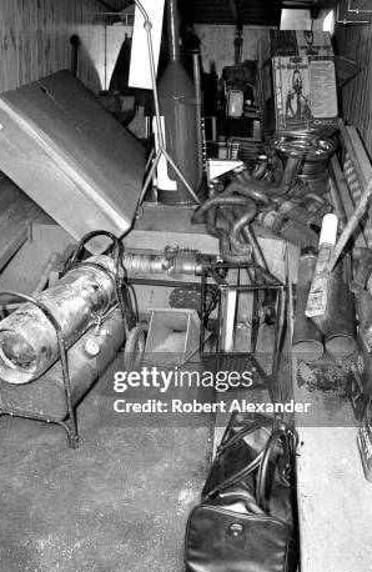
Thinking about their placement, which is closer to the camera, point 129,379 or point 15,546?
point 15,546

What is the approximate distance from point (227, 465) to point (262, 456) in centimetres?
24

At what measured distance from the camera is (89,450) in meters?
2.76

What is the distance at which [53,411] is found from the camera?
2.67 m

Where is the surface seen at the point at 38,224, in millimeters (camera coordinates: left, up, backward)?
(1038, 433, -3767)

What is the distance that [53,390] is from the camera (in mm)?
2635

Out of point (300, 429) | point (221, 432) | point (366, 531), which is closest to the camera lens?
point (366, 531)

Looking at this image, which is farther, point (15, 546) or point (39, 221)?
point (39, 221)

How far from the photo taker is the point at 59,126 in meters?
3.62

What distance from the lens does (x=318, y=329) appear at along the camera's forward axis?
2487 mm

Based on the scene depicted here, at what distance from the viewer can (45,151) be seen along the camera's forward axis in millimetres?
3284

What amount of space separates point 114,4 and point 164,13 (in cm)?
337

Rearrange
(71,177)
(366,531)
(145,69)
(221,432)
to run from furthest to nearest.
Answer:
(145,69) → (71,177) → (221,432) → (366,531)

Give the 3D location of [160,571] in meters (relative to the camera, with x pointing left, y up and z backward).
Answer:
(0.10, -1.10, -2.15)

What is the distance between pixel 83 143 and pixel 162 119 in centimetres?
76

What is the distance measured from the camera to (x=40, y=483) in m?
2.53

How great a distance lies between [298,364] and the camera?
255 cm

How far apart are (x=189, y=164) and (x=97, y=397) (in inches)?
81.1

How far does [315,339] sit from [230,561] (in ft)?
3.20

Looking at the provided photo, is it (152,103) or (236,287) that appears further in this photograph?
(152,103)

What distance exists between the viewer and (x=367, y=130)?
378cm

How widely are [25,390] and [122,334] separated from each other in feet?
2.59

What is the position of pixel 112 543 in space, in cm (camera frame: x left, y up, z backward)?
(30, -104, -225)
